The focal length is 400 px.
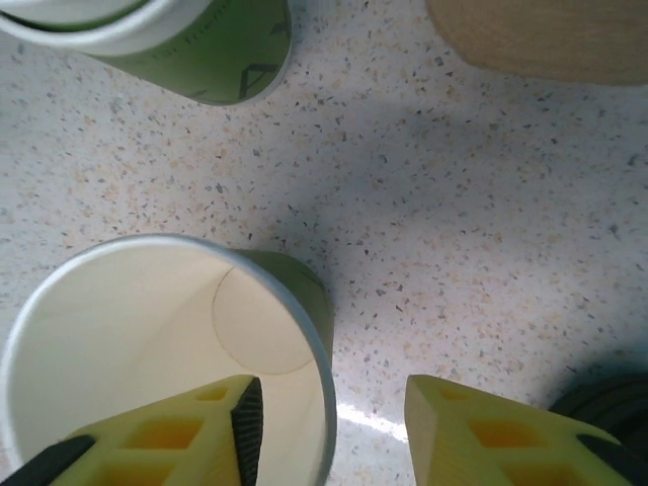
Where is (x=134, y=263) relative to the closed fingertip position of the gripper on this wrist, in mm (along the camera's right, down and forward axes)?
(-56, -30, 19)

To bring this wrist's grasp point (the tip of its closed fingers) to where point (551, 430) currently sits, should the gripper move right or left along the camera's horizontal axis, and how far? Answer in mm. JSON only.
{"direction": "right", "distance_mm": 35}

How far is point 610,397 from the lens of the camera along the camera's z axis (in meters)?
0.161

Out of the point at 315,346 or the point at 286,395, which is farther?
the point at 286,395

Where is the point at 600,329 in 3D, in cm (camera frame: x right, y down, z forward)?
(12.9, 3.9, 18.3)

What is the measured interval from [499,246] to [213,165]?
148 millimetres

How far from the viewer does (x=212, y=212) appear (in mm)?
206

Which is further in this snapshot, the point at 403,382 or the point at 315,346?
the point at 403,382

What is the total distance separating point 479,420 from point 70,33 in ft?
0.399

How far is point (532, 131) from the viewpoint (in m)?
0.182

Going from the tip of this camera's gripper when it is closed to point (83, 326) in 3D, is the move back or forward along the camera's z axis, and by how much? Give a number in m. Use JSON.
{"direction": "forward", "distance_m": 0.024}

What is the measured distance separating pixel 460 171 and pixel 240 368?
149mm

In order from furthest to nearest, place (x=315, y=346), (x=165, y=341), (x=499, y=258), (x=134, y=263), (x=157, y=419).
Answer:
1. (x=499, y=258)
2. (x=165, y=341)
3. (x=134, y=263)
4. (x=315, y=346)
5. (x=157, y=419)

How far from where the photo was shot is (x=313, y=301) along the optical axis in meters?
0.151

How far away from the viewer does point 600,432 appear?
0.063 meters

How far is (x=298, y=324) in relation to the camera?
0.090 m

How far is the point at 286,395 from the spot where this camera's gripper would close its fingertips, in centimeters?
10.3

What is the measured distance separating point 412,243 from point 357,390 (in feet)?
0.260

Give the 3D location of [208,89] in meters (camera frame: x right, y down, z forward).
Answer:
(-0.046, -0.062, 0.156)

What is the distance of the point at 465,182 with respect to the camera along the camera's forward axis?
18.8 cm

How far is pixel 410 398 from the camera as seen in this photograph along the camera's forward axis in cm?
8.8

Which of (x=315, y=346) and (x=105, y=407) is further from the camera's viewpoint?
(x=105, y=407)

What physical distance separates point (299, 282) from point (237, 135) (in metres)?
0.094

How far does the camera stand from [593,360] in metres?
0.185

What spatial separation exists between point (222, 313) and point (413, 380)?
143 millimetres

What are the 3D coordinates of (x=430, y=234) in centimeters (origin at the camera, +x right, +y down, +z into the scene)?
(5.1, -0.6, 19.1)

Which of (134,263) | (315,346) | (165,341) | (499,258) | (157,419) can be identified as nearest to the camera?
(157,419)
